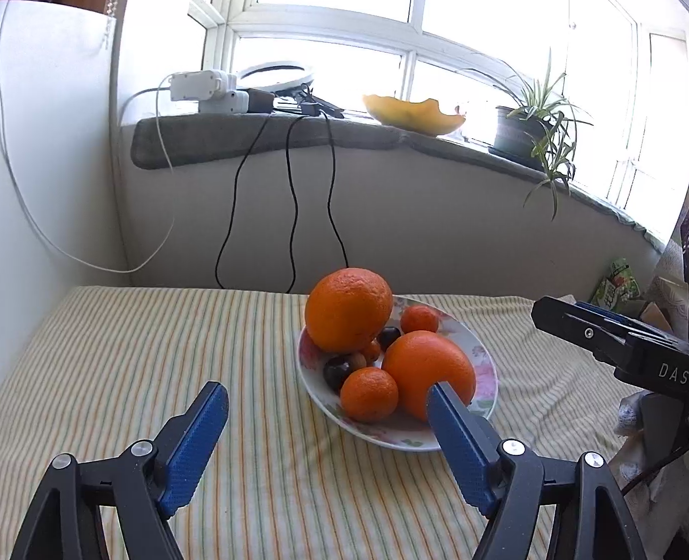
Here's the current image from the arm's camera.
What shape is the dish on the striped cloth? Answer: The dish on the striped cloth is round.
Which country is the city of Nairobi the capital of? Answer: Nairobi is the capital of Kenya.
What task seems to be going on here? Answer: A robot with grippers seems to be getting ready to handle the fruit on the table.
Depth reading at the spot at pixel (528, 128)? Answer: 48 cm, roughly.
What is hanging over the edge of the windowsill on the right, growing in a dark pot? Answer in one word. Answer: Plant
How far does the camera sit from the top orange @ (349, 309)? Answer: Close to 22 cm.
